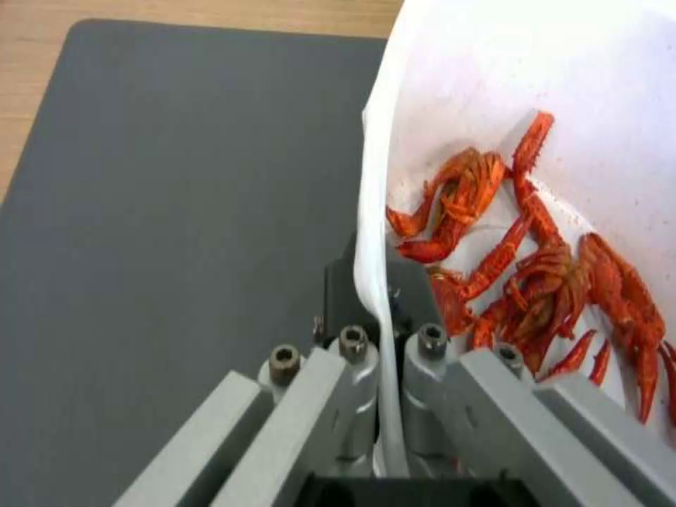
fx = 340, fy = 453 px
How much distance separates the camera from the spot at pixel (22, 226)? I'd estimate 19.2 centimeters.
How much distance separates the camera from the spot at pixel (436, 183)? I'd estimate 20.9 centimeters.
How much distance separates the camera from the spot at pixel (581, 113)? I'd estimate 19.7 centimeters.
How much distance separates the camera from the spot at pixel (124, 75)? I'd estimate 26.4 centimeters.
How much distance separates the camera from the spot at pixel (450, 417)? I'd estimate 9.0 centimeters.
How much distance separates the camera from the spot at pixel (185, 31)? I'd estimate 30.5 centimeters.
